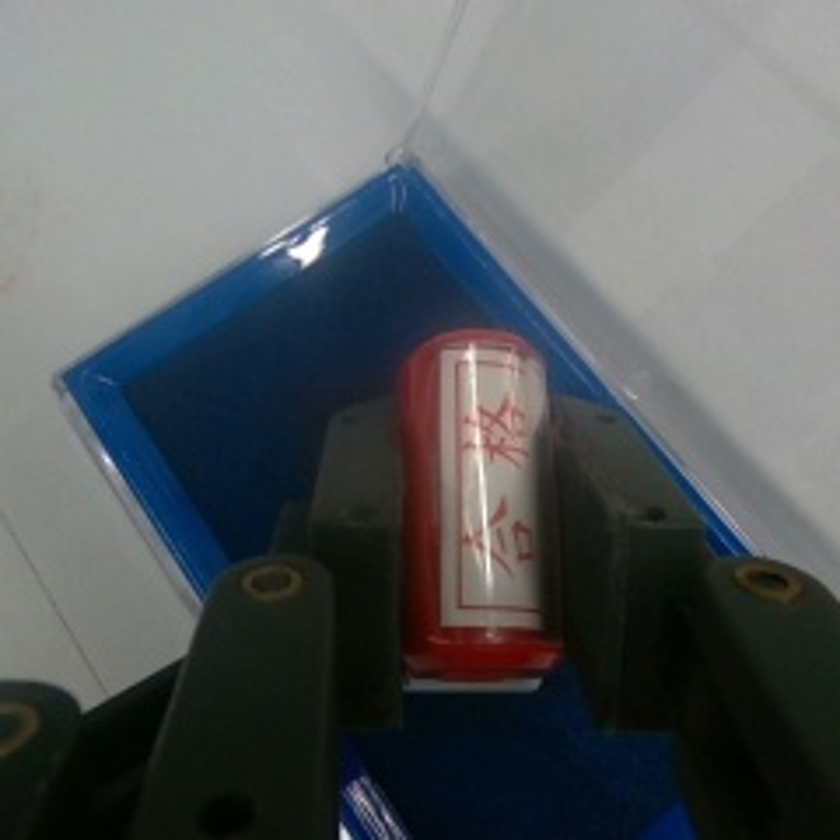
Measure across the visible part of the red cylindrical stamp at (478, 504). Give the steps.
Physical span ≈ 4.3 cm
Edge pixels: (476, 330), (481, 680)
Span in pixels = sqrt((481 - 476)^2 + (680 - 330)^2) = 350 px
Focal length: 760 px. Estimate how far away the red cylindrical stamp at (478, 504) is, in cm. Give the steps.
Depth = focal length * physical span / span in pixels = 760 * 4.3 / 350 = 9.3 cm
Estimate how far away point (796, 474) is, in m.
0.154
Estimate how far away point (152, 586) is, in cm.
14.8
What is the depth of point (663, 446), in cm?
13.3
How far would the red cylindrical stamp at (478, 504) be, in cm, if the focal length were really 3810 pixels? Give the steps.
Depth = focal length * physical span / span in pixels = 3810 * 4.3 / 350 = 46.8 cm
